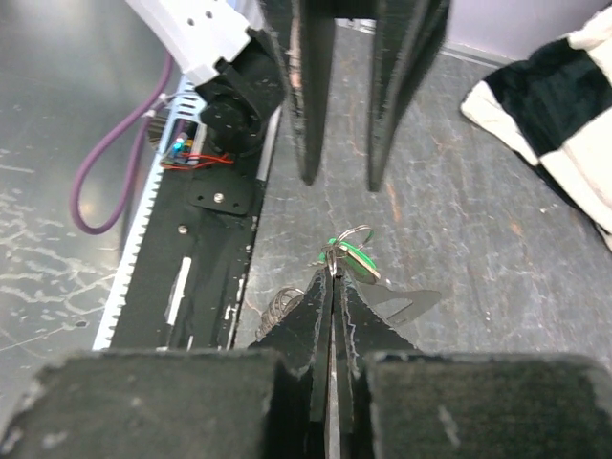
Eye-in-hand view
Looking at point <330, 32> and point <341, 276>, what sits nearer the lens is point <341, 276>.
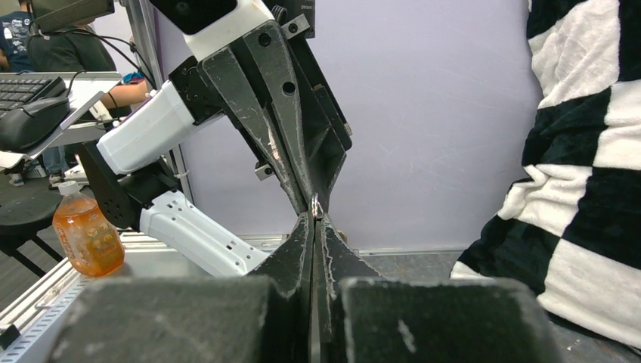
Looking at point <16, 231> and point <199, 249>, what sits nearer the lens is point <199, 249>.
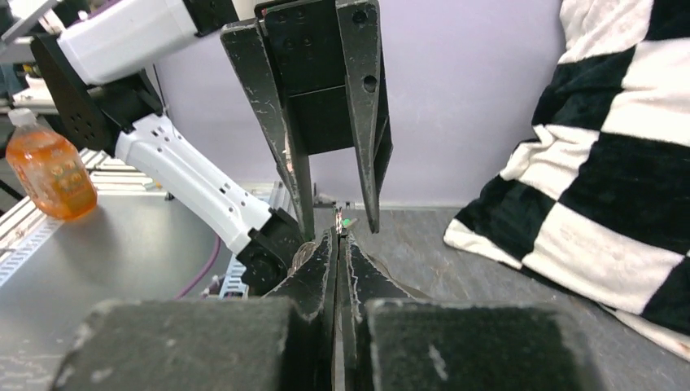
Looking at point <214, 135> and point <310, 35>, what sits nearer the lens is point <310, 35>.
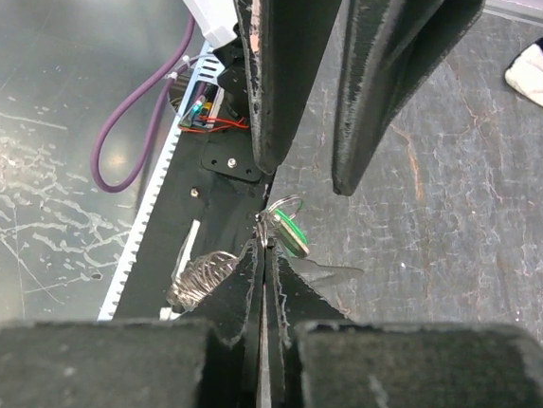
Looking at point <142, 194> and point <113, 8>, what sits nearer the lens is point <142, 194>.
